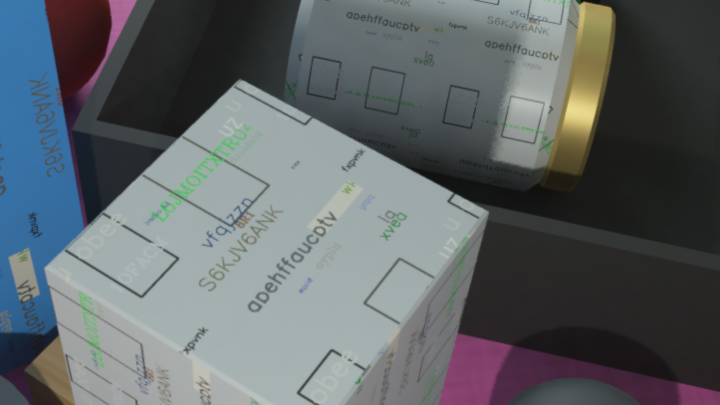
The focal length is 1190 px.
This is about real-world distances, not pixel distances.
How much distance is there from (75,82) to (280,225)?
277mm

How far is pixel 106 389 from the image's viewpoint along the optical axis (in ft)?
0.902

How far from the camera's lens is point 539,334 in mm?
466

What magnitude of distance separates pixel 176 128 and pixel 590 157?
18.7 centimetres

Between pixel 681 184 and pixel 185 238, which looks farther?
pixel 681 184

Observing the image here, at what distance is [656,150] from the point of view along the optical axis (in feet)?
1.786

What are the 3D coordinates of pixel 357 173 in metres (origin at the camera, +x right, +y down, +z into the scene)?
(-0.001, -0.007, 0.269)

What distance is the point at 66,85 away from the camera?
50.5 centimetres

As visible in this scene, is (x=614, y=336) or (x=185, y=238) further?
(x=614, y=336)

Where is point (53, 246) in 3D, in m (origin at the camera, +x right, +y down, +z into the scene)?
(-0.107, 0.015, 0.414)

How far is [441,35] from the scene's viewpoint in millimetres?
463

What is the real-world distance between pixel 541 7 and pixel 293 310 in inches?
10.25

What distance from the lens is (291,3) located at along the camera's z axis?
0.587 metres

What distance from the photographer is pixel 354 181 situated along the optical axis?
268 mm

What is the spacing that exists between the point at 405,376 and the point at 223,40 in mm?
325

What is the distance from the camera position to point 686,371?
0.464 metres
